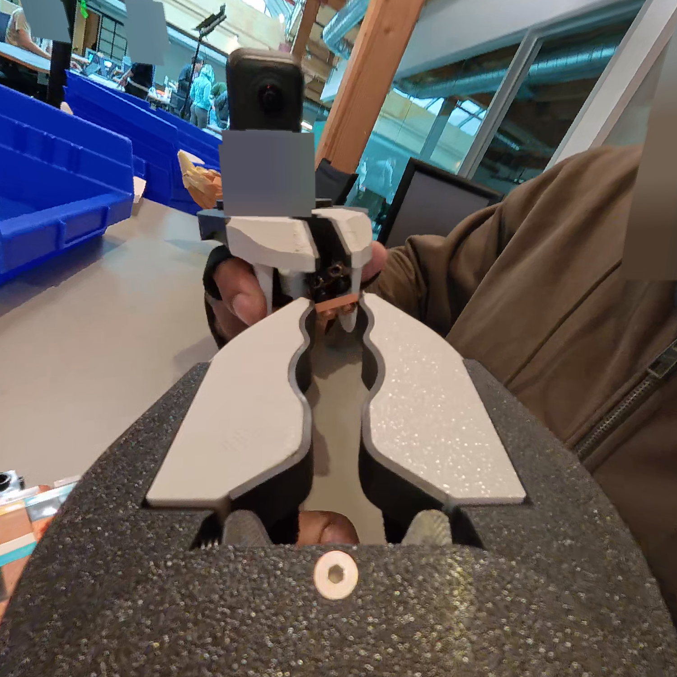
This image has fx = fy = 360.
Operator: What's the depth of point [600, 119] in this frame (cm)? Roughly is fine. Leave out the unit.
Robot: 193
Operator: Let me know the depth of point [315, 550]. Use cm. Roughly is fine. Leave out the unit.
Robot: 5
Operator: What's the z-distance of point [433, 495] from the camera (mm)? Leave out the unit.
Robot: 65
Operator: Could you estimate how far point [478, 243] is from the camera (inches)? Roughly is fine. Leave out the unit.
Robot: 16
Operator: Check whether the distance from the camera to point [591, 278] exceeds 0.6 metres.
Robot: No.
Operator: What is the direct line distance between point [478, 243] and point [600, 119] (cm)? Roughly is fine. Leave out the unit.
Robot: 227
